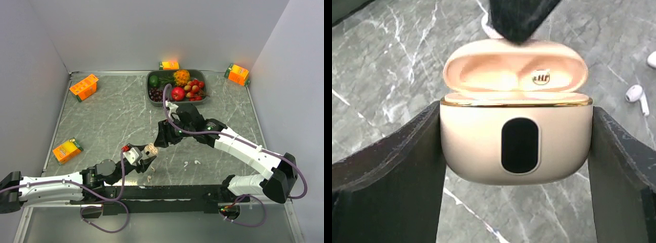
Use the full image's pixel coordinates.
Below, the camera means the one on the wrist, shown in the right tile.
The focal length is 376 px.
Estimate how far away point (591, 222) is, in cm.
29.5
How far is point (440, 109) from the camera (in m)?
0.127
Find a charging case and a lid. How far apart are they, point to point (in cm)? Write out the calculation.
Charging case: at (517, 154), depth ≈ 12.2 cm
Lid: at (515, 72), depth ≈ 13.2 cm
Gap across the image ≈ 2.7 cm
Depth gap = 13.2 - 12.2 = 1.0 cm
Straight-line distance = √(gap across the image² + depth gap²) = √(2.7² + 1.0²) = 2.9 cm
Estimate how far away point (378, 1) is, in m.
0.480
